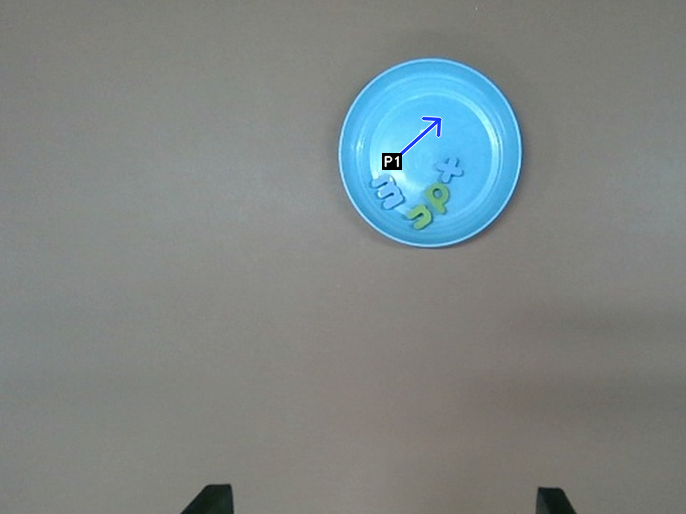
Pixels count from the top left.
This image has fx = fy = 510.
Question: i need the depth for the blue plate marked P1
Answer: 57.2 centimetres

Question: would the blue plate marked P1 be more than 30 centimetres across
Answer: No

